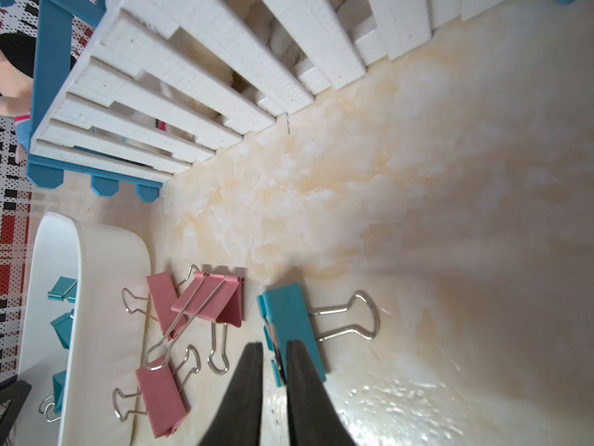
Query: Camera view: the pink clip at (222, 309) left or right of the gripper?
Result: Left.
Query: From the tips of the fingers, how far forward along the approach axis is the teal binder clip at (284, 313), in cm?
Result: 3.9 centimeters.
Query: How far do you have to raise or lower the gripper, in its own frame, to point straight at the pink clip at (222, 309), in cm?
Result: Down: 3.6 centimeters.
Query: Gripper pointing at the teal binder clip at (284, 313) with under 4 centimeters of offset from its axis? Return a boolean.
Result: True
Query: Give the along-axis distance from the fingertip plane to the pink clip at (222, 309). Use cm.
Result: 6.2 centimeters.
